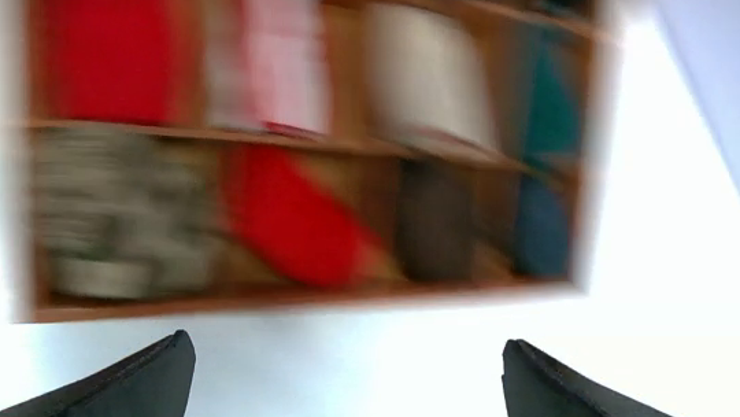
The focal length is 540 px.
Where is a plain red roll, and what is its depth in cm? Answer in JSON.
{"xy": [307, 236], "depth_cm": 29.1}
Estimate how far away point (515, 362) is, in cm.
13.6
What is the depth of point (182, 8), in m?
0.250
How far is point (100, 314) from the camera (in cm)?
25.7
